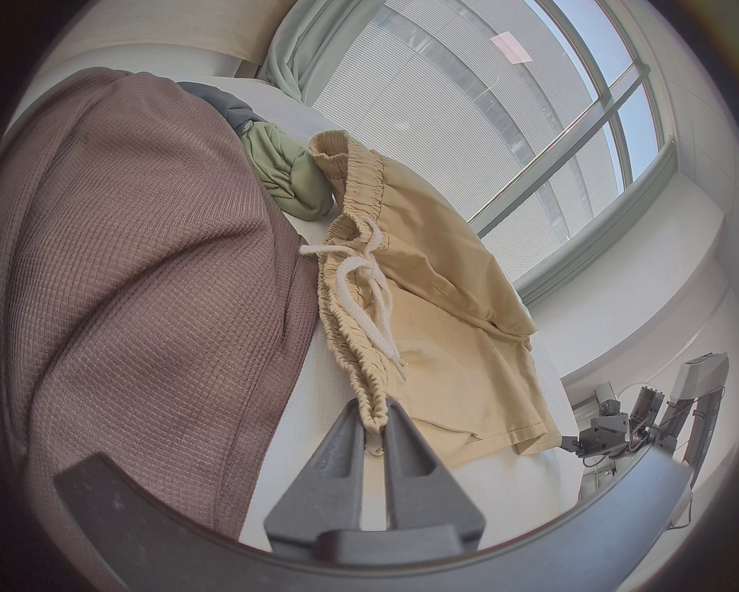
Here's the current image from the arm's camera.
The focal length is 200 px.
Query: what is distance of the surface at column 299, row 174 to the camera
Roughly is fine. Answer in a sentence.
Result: The surface at column 299, row 174 lies at roughly 0.16 meters from the camera.
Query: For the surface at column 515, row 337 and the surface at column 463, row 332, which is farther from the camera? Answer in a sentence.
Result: As for the surface at column 515, row 337 and the surface at column 463, row 332, the farther away is the surface at column 515, row 337.
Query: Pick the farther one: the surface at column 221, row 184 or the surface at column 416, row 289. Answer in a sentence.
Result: Ranking the surface at column 221, row 184 and the surface at column 416, row 289 by depth, the farther comes out as the surface at column 416, row 289.
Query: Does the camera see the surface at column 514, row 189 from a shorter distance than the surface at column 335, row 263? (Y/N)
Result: N
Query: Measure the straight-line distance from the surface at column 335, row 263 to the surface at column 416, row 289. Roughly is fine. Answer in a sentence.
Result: The straight-line distance between the surface at column 335, row 263 and the surface at column 416, row 289 is 0.10 meters.
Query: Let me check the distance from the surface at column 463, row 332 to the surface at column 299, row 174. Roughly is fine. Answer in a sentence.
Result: The surface at column 463, row 332 and the surface at column 299, row 174 sit about 0.25 meters from each other.
